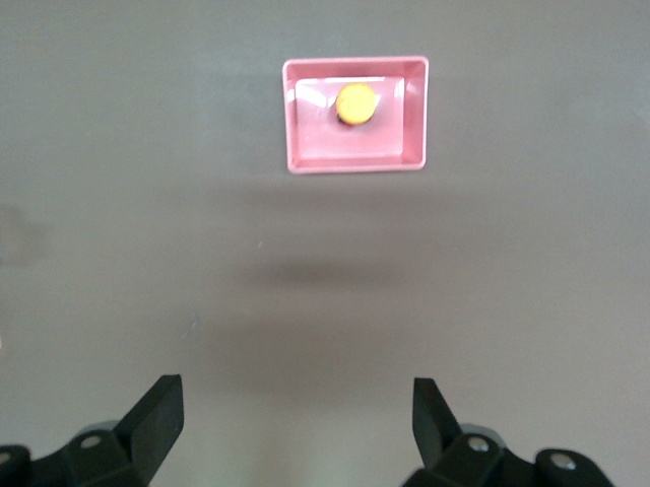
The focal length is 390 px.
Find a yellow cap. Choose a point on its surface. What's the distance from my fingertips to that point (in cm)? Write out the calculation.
Where the fingertips would meet: pixel (301, 388), depth ≈ 16.4 cm
Yellow cap: pixel (355, 100), depth ≈ 40.0 cm
Forward = object depth − fingertip depth = 40.0 − 16.4 = 23.6 cm
Right of the fingertips ≈ 4.0 cm
Down from the fingertips ≈ -20.7 cm
Straight-line distance = √(forward² + right² + down²) = √(23.6² + 4.0² + (-20.7)²) = 31.6 cm
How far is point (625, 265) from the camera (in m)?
0.529
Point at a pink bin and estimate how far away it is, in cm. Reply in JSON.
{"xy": [389, 142], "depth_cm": 47.0}
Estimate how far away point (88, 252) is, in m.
0.492
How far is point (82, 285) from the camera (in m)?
0.503
